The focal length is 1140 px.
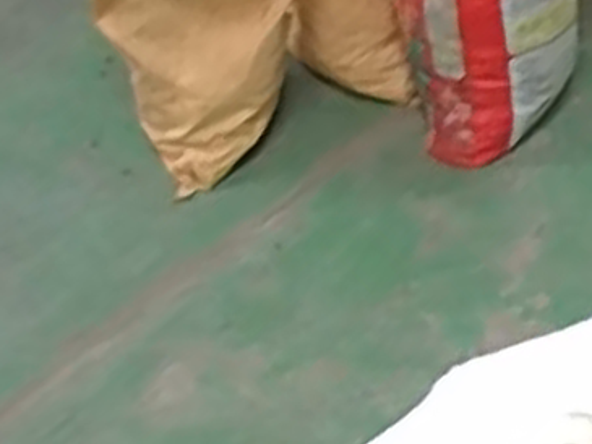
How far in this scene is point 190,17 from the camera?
5.854ft

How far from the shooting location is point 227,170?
6.287 feet

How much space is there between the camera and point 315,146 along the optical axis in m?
1.963

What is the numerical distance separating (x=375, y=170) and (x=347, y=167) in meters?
0.050

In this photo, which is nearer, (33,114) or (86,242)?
(86,242)

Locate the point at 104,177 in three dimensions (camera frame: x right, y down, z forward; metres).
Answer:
(-0.326, -0.077, 1.951)

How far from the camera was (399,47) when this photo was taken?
1.932 metres

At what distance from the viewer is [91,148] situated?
6.616 ft

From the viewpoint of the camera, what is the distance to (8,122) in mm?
2102

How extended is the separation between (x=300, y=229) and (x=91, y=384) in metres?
0.409

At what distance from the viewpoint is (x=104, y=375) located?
67.18 inches

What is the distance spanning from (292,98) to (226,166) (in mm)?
194

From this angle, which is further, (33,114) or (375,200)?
(33,114)

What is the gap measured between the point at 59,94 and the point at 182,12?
1.476 ft

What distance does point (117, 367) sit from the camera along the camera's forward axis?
1.716m

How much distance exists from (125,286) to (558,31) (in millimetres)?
787

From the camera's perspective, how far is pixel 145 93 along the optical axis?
1.887 meters

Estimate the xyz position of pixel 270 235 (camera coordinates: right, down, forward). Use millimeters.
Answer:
(-41, 22, 1840)

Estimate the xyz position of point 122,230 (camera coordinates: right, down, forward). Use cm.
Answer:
(-28.0, 1.3, 185.9)

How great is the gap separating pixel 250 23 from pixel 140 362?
0.553 meters
